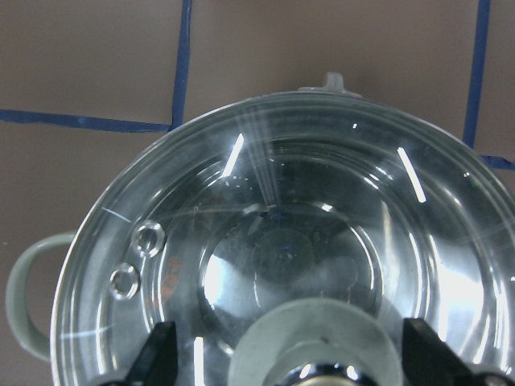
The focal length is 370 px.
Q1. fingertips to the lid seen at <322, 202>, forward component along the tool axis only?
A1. Roughly 11.2 cm

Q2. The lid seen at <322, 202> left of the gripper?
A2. No

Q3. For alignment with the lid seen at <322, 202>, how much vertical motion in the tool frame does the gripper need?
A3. Up 4.2 cm

